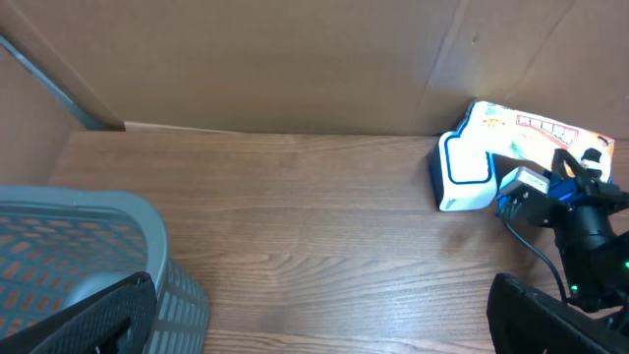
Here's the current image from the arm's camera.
Determine the distance from the surface at (476, 70) to the surface at (554, 88). (Unit: centimeters) Format: JSON
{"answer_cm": 14.4}
Estimate how far from the lens the surface at (578, 331) is. (Unit: centimeters) Format: JSON
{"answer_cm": 6.1}
Kindly provide the distance between the surface at (562, 221) and the surface at (119, 339). (Unit: centimeters) Format: JSON
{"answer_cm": 48.6}
